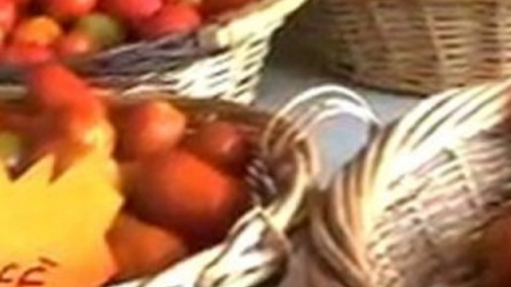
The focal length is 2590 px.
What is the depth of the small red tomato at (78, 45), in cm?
180.8
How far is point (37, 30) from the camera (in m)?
1.834
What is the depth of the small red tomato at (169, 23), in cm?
180.0
